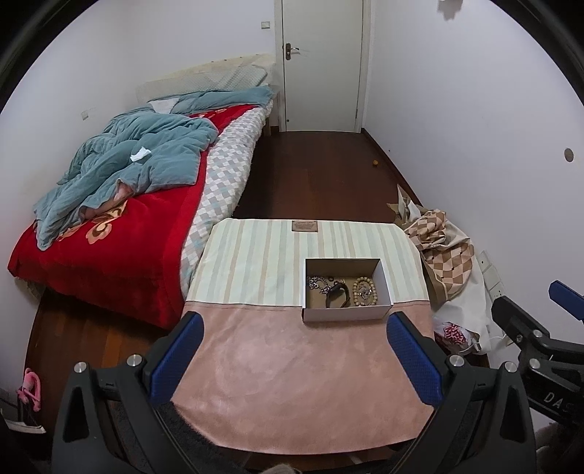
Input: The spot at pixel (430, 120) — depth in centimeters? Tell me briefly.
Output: I'd estimate 103 centimetres.
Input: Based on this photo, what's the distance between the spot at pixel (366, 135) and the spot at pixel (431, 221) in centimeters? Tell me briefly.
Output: Close to 177 centimetres.
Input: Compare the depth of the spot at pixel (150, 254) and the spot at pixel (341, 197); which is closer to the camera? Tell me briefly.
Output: The spot at pixel (150, 254) is nearer the lens.
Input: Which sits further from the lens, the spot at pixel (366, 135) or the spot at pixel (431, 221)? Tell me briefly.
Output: The spot at pixel (366, 135) is the more distant one.
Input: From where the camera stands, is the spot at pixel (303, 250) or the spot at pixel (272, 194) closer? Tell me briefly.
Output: The spot at pixel (303, 250), it seems.
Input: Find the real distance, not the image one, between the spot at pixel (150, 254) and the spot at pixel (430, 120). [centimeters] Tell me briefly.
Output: Looks like 157 centimetres.
